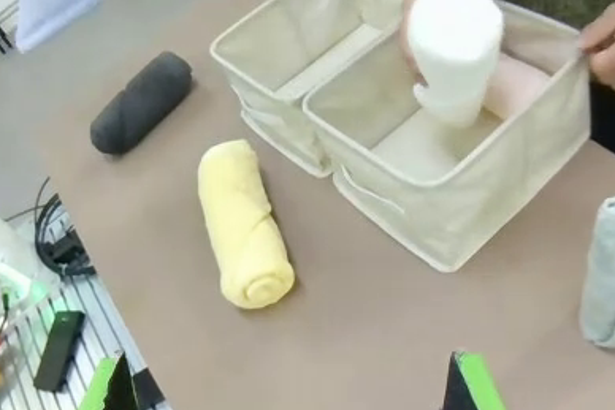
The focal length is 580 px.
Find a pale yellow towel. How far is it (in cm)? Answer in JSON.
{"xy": [257, 277], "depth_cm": 62.6}
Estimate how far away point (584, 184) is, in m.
0.61
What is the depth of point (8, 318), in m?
1.01
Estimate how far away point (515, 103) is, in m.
0.63
